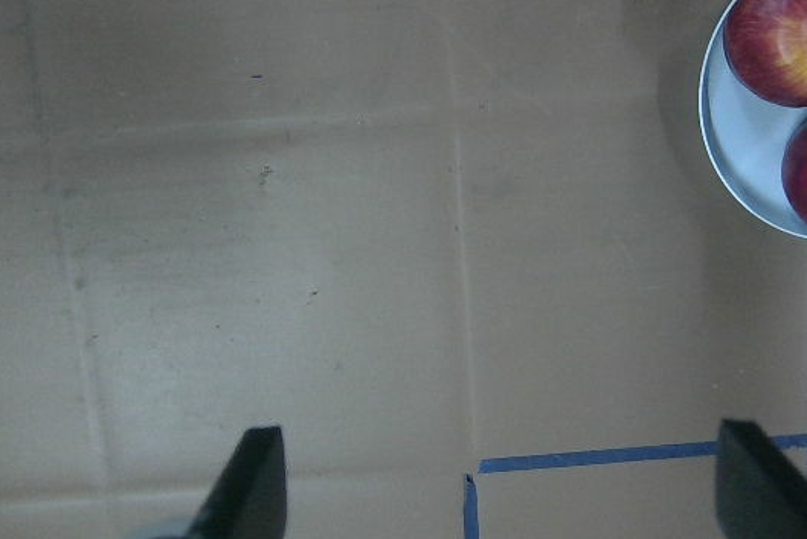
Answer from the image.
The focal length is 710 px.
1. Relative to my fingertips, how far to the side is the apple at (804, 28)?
For the apple at (804, 28): 7.0 inches to the right.
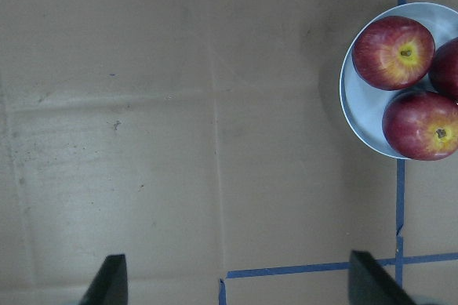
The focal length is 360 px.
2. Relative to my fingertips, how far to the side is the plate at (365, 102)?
For the plate at (365, 102): 7.0 inches to the right.
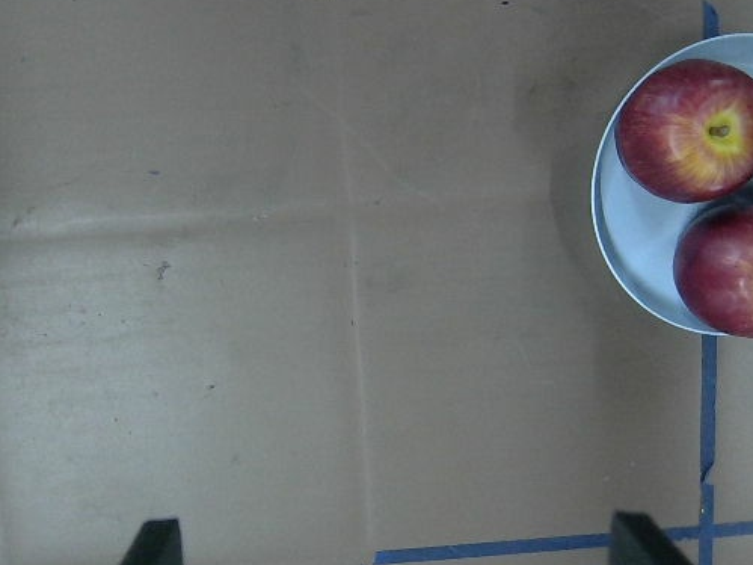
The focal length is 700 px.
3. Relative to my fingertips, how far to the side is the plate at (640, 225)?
For the plate at (640, 225): 7.0 inches to the right.
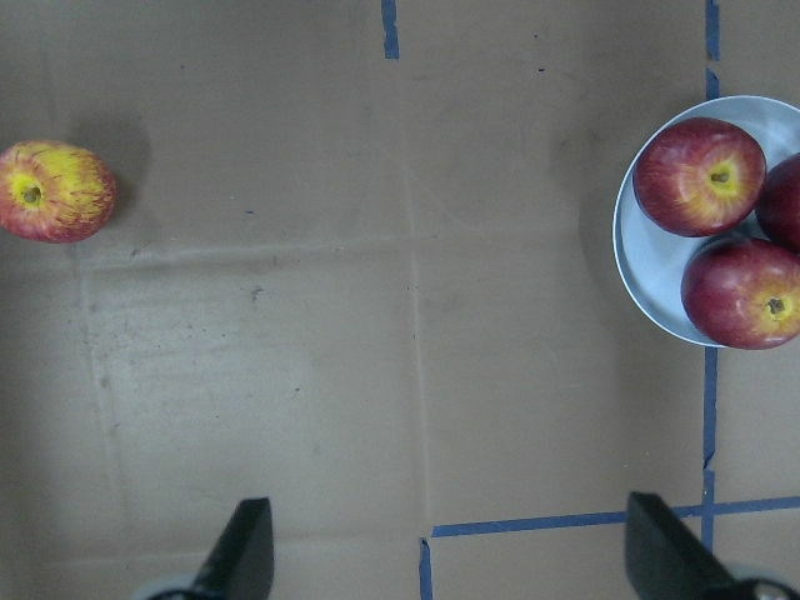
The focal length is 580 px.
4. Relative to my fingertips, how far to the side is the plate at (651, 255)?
For the plate at (651, 255): 7.0 inches to the right.
